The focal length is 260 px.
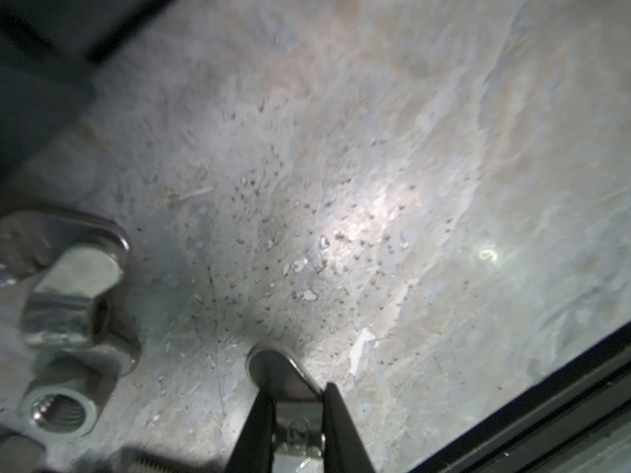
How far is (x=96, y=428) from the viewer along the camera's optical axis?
9.9cm

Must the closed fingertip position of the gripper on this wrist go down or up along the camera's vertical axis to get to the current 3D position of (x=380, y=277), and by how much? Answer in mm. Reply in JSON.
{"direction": "up", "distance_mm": 38}

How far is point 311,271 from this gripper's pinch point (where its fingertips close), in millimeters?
42

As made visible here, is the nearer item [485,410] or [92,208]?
[92,208]

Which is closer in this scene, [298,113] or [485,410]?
[298,113]

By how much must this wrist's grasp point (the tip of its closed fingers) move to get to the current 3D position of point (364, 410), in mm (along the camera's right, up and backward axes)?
(32, -25, -35)

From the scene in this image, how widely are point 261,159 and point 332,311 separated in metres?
0.061

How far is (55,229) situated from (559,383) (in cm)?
22.9

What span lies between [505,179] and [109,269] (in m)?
0.136

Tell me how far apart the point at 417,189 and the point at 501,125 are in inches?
1.36

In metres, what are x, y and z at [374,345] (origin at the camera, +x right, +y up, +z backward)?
(0.025, -0.044, -0.117)

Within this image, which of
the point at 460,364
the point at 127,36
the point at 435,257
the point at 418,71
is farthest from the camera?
the point at 460,364

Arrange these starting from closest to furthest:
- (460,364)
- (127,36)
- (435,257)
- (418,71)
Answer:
(127,36), (418,71), (435,257), (460,364)

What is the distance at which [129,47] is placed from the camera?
0.068 metres

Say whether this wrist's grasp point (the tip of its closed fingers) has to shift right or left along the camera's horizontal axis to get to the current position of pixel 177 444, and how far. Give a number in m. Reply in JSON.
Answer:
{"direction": "left", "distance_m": 0.052}

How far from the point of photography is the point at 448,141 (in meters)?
0.097

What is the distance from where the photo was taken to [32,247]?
0.219 feet

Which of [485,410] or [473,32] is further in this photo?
[485,410]

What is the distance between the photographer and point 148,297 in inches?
3.50

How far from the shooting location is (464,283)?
0.383 feet

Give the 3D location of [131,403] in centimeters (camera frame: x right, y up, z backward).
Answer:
(-7.4, -6.3, -9.9)

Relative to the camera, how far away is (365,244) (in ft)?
0.333

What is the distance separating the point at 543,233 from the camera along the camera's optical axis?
117 mm

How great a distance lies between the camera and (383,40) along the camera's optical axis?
83 mm

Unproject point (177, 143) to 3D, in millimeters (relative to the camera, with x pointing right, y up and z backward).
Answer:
(-42, 26, -78)

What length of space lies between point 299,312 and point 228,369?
0.037 meters
